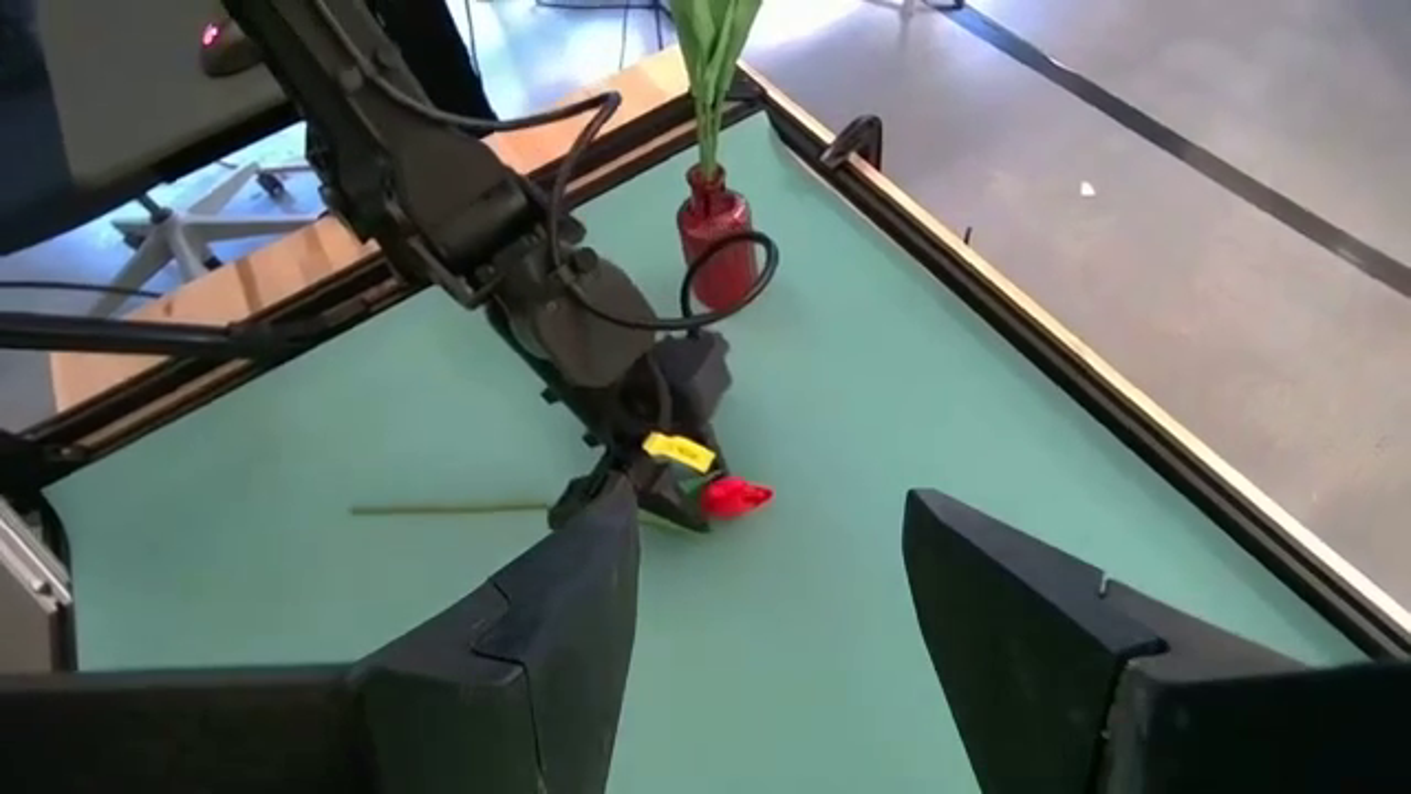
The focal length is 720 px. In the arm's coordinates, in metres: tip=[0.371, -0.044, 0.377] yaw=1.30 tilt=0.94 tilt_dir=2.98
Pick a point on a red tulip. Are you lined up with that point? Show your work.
Red tulip: at (737, 497)
Where the gripper would land, going straight down: (826, 772)
Gap right in the image ≈ -0.049 m
Gap up in the image ≈ 0.170 m
Image right, in the arm's axes = (cos(yaw), sin(yaw)) = (cos(1.30), sin(1.30)) = (0.267, 0.964)
Image up, in the arm's axes = (-sin(yaw), cos(yaw)) = (-0.964, 0.267)
Move = gap right × image right + gap up × image up = -0.049 × (0.267, 0.964) + 0.170 × (-0.964, 0.267) = (-0.177, -0.002) m
New position = tip + move = (0.371, -0.044) + (-0.177, -0.002) = (0.194, -0.046) m
Length of the move = √((-0.177)² + (-0.002)²) = 0.177 m
Lined up (within 0.02 m)? 0.177 ≥ 0.02, so no
